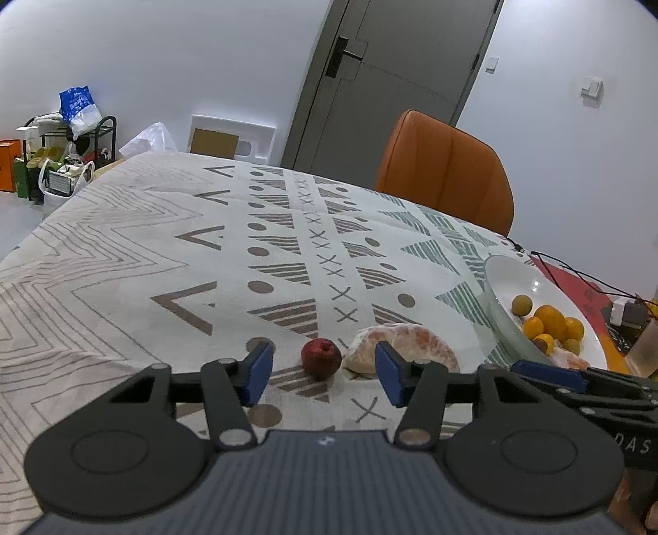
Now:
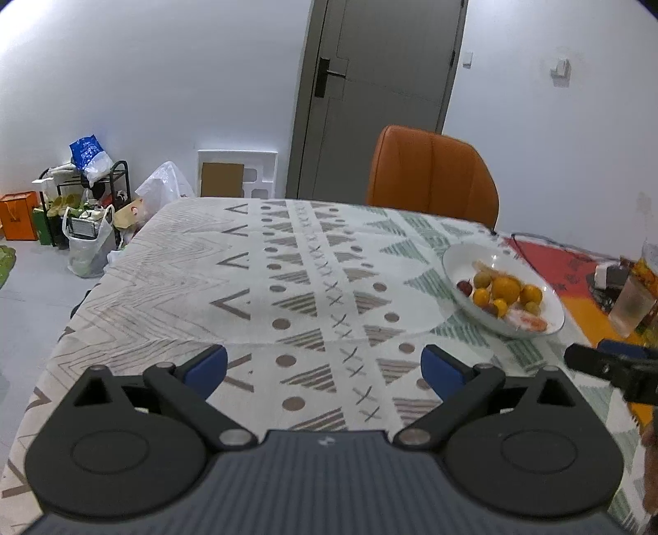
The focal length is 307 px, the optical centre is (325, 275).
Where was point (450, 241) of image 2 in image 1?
[477, 249]
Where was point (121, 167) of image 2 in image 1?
[110, 123]
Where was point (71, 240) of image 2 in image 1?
[46, 195]
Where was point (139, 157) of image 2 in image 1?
[130, 118]
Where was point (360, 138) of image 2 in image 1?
[366, 126]
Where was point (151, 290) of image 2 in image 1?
[76, 266]
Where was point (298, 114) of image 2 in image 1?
[305, 91]
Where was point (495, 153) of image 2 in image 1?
[508, 163]
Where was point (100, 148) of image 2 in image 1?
[90, 101]
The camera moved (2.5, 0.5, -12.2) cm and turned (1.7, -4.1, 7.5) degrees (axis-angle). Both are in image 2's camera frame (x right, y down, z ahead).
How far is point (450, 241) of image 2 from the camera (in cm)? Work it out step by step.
In image 1: (477, 249)
Lens distortion: too large to triangulate
Depth ≈ 53.1 cm
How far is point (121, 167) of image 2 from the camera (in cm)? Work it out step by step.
In image 1: (110, 123)
Lens distortion: too large to triangulate
Depth ≈ 145.0 cm
